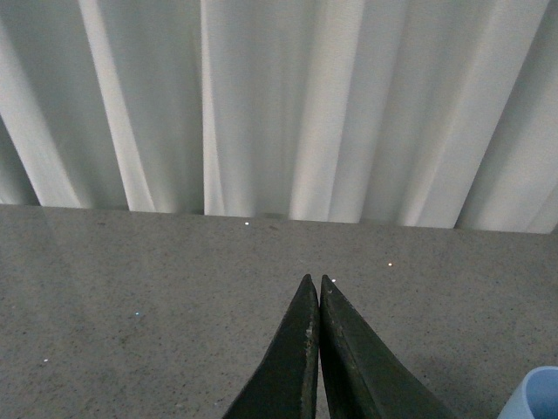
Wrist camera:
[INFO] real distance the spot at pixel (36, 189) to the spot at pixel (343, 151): 51.3 cm
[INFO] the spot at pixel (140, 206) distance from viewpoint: 59.0 cm
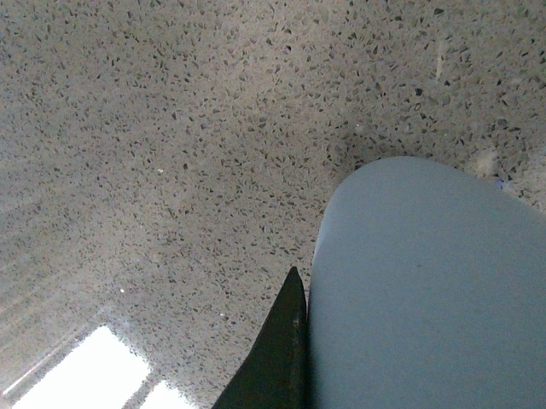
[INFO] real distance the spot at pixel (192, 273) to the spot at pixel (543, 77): 18.2 cm
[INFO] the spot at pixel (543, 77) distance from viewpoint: 11.4 cm
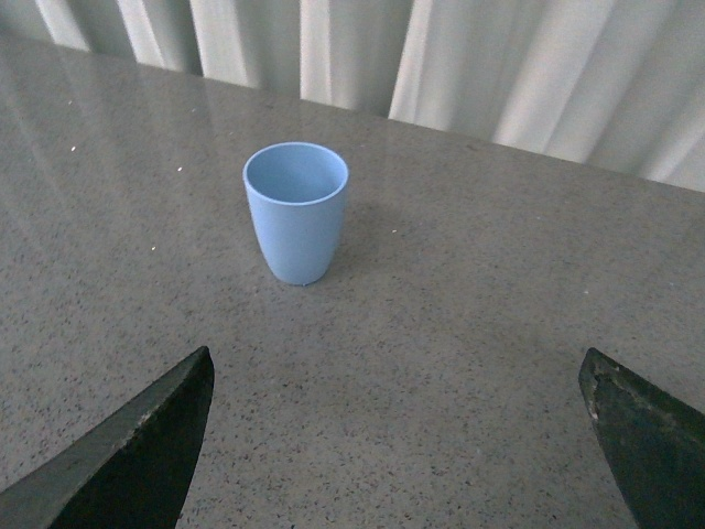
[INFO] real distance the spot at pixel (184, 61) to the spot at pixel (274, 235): 48.2 cm
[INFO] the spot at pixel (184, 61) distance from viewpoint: 66.1 cm
